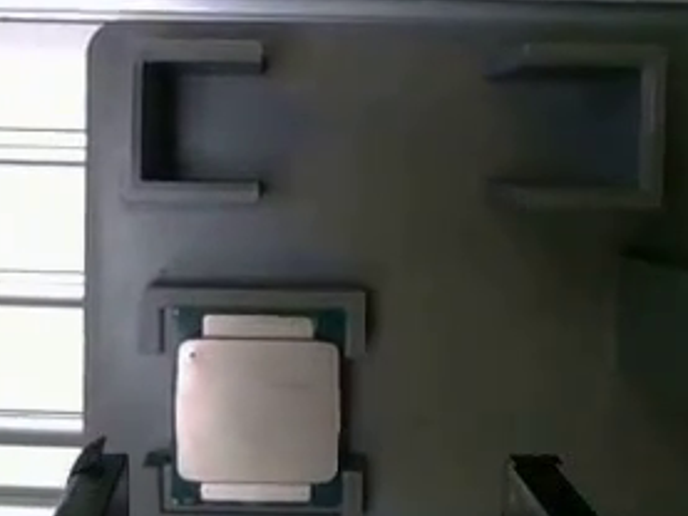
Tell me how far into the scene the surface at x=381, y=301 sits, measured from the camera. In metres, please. 0.269m
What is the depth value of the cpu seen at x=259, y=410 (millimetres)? 255mm
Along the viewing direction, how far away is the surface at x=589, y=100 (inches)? 10.5in
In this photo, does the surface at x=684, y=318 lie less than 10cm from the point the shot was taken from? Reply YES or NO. NO
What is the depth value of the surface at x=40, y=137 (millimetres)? 264mm
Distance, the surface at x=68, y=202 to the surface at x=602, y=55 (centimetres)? 14.4cm
